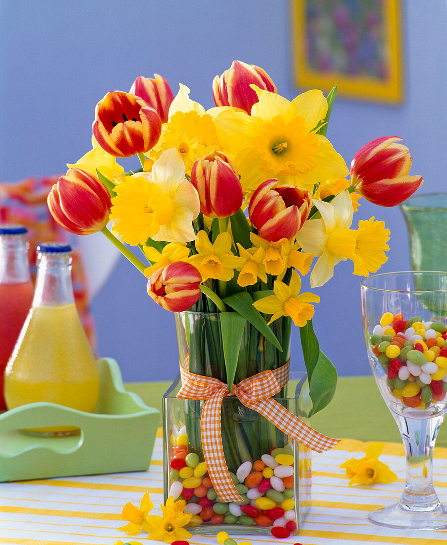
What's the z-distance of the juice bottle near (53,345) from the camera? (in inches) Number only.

37.1

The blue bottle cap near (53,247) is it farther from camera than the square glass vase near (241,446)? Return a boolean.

true

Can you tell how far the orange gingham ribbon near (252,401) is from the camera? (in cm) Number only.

77.8

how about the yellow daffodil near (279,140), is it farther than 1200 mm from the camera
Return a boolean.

false

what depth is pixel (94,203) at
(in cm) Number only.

76.0

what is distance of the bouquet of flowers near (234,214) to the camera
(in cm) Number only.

76.9

